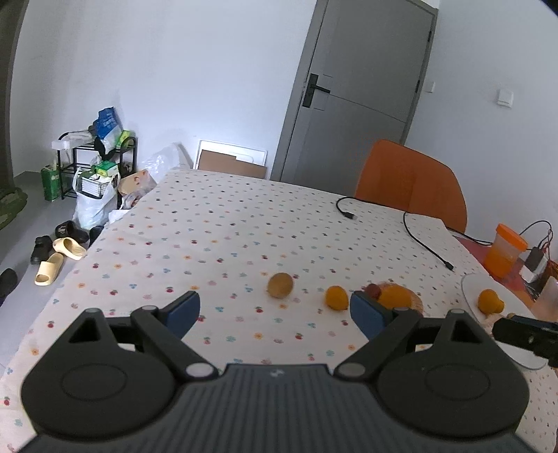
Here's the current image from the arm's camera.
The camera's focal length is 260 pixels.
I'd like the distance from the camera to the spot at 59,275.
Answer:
Around 103.4 centimeters.
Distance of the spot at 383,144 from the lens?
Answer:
Around 77.2 centimeters.
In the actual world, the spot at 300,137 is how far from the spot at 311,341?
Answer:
Around 164.9 centimeters.
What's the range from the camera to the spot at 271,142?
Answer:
Around 171.2 centimeters.
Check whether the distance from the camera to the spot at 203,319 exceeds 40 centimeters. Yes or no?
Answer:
No.
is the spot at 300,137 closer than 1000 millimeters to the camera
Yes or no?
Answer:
No.
